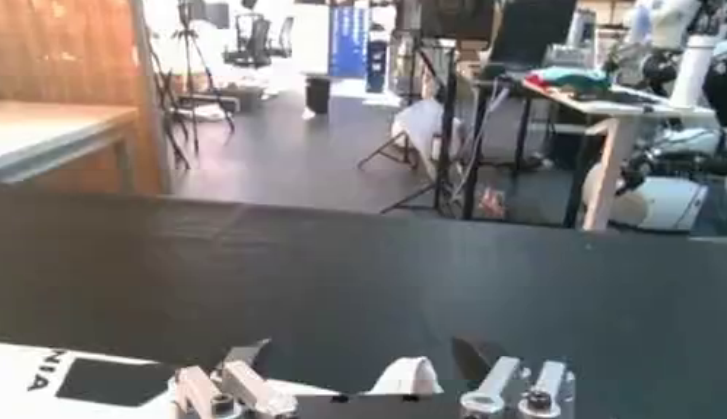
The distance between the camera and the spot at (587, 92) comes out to 1.57 m.
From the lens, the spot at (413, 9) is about 2.92 m away.
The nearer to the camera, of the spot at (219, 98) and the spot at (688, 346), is the spot at (688, 346).
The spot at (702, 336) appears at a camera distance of 0.41 m.
